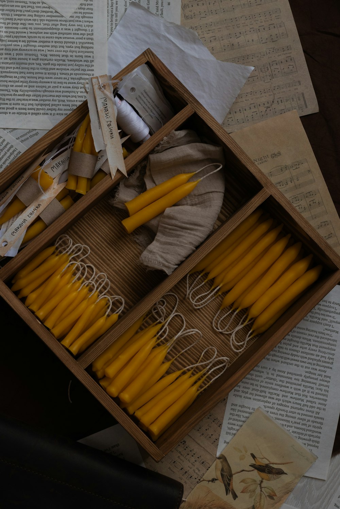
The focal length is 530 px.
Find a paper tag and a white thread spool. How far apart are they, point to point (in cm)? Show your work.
Paper tag: pixel (108, 122), depth ≈ 63.9 cm
White thread spool: pixel (131, 121), depth ≈ 65.7 cm
Difference in the image plane ≈ 2.6 cm
Depth difference = 65.7 - 63.9 = 1.8 cm
Distance = √(difference in the image plane² + depth difference²) = √(2.6² + 1.8²) = 3.2 cm
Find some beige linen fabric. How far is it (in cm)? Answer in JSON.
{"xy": [188, 210], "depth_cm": 66.6}
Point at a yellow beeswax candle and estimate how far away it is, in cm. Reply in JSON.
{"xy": [158, 206], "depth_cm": 66.3}
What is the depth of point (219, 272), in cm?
69.4
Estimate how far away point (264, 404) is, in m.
0.745
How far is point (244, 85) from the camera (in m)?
0.767
